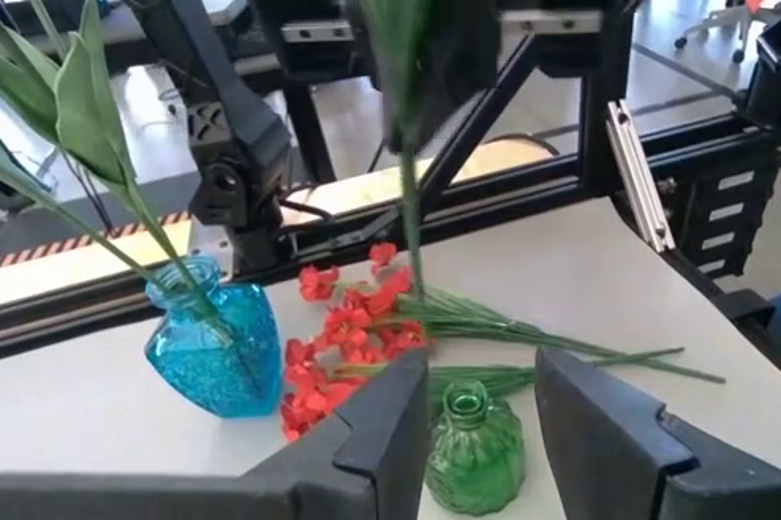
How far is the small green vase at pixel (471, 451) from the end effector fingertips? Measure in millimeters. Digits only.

194

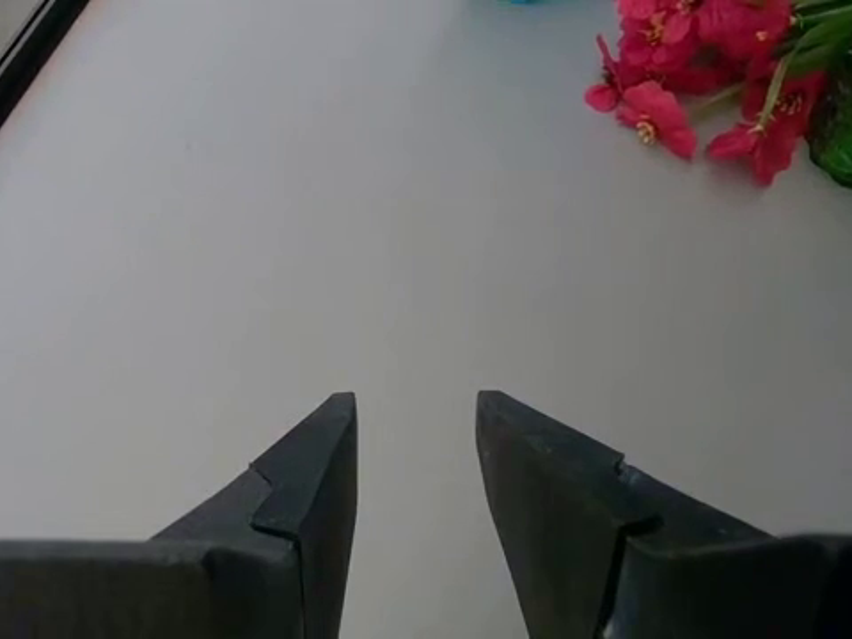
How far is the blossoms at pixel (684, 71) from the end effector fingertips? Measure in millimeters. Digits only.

218

